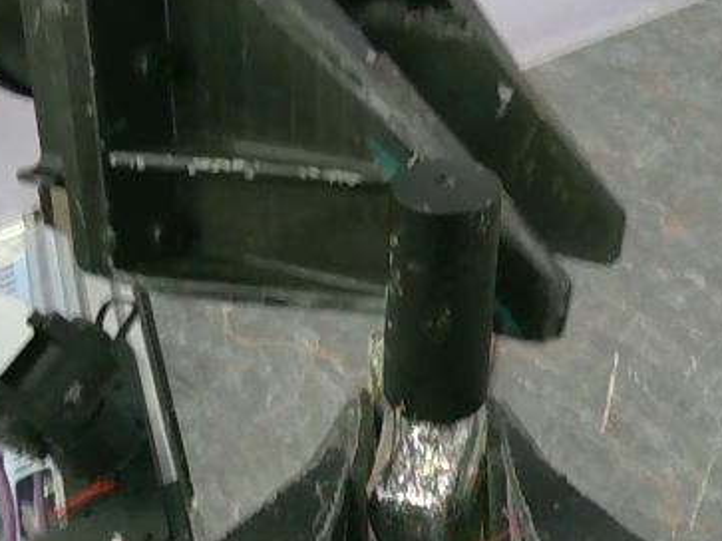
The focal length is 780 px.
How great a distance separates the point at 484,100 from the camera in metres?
0.168

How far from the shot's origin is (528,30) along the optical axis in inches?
34.02

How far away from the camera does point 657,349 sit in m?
0.570

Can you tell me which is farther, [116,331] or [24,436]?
[116,331]

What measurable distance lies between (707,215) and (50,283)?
0.592 metres

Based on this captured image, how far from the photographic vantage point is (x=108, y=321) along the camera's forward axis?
0.704 meters

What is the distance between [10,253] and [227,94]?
2.379ft

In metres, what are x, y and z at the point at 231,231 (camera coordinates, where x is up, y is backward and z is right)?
(0.007, -0.147, -0.023)

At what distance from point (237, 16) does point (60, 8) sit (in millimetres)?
28

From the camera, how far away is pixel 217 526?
1.843 feet

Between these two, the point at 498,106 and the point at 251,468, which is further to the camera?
the point at 251,468

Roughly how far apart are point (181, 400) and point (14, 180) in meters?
0.313

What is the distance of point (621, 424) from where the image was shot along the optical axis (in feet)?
1.766

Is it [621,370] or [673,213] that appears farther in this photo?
[673,213]

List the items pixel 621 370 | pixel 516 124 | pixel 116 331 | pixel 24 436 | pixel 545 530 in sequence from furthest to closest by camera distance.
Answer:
pixel 116 331 → pixel 621 370 → pixel 24 436 → pixel 516 124 → pixel 545 530

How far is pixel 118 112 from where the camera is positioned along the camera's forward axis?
0.136m

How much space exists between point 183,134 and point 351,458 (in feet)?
0.221

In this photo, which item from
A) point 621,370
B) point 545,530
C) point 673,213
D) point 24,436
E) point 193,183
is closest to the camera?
point 545,530

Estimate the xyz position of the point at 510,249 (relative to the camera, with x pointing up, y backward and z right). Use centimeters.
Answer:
(0.3, -12.4, 2.4)

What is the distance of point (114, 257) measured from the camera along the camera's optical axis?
0.143 metres

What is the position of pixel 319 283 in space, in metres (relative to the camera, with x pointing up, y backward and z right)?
(-0.002, -0.141, -0.007)

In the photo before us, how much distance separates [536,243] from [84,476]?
53.4 cm

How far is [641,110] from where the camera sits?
0.734m
